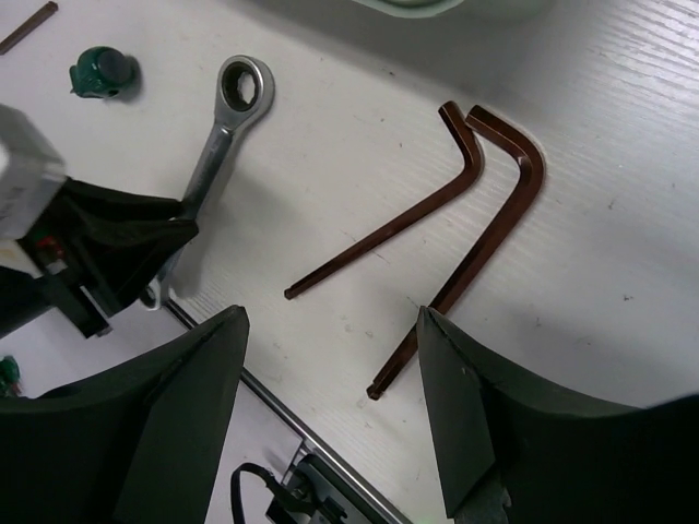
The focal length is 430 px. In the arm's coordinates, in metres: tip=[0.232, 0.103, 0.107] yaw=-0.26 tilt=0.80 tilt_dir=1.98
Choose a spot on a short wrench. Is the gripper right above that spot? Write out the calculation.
Short wrench: at (236, 115)
Going straight down, the gripper lands at: (439, 255)
Gap right in the image: about -0.134 m
Gap up in the image: about 0.074 m
Image right, in the arm's axes = (cos(yaw), sin(yaw)) = (cos(-0.26), sin(-0.26)) = (0.966, -0.257)
Image up, in the arm's axes = (-sin(yaw), cos(yaw)) = (0.257, 0.966)
Move = gap right * image right + gap up * image up = -0.134 * (0.966, -0.257) + 0.074 * (0.257, 0.966) = (-0.110, 0.106) m
Target = tip + move = (0.232, 0.103) + (-0.110, 0.106) = (0.122, 0.209) m
Distance to move = sqrt((-0.110)^2 + 0.106^2) = 0.153 m
Lined up (within 0.02 m)? 0.153 >= 0.02, so no
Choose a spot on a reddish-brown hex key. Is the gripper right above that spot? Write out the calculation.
Reddish-brown hex key: at (484, 122)
Going straight down, the gripper lands at: (439, 255)
Gap right in the image: about 0.020 m
Gap up in the image: about 0.067 m
Image right, in the arm's axes = (cos(yaw), sin(yaw)) = (cos(-0.26), sin(-0.26)) = (0.966, -0.257)
Image up, in the arm's axes = (-sin(yaw), cos(yaw)) = (0.257, 0.966)
Move = gap right * image right + gap up * image up = 0.020 * (0.966, -0.257) + 0.067 * (0.257, 0.966) = (0.037, 0.060) m
Target = tip + move = (0.232, 0.103) + (0.037, 0.060) = (0.269, 0.163) m
Distance to move = sqrt(0.037^2 + 0.060^2) = 0.070 m
Lined up (within 0.02 m)? 0.070 >= 0.02, so no
